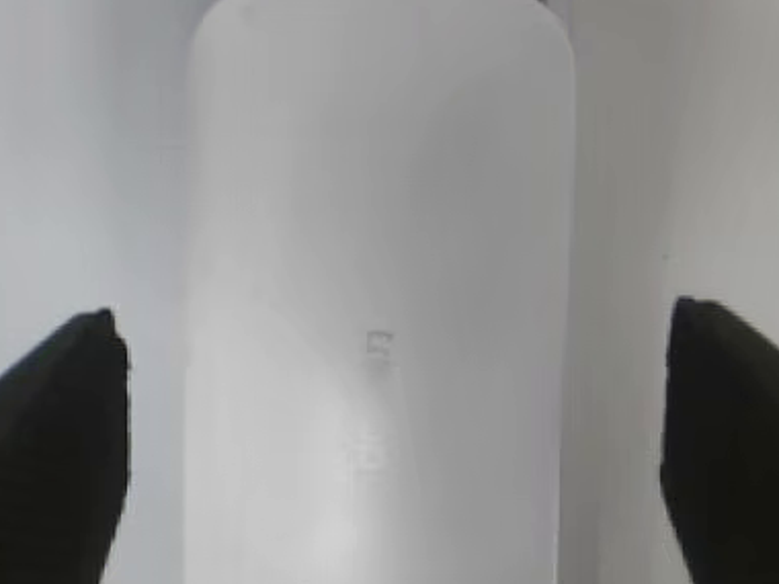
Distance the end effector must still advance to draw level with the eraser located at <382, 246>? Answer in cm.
about 4.4 cm
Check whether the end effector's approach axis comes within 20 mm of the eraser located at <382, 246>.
yes
